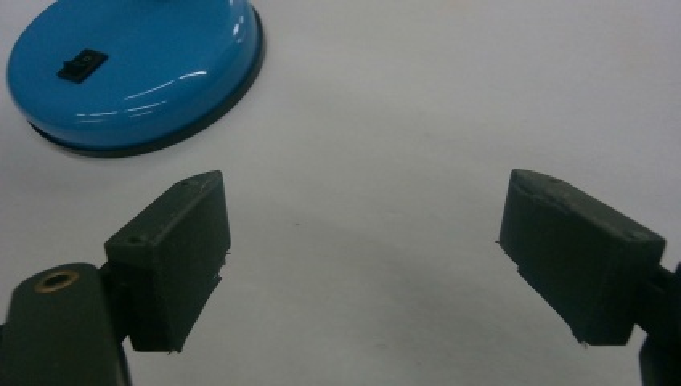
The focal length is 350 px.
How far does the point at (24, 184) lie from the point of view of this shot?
about 6.9 inches
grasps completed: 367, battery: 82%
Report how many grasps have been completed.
367 grasps
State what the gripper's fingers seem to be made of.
They seem to be made of dark plastic or rubber.
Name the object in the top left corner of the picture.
It is a glossy blue base with a switch on it, possibly the base of a lamp.
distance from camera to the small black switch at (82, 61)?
about 7.0 inches
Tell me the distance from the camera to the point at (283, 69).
about 8.0 inches
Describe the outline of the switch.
Roughly rectangular
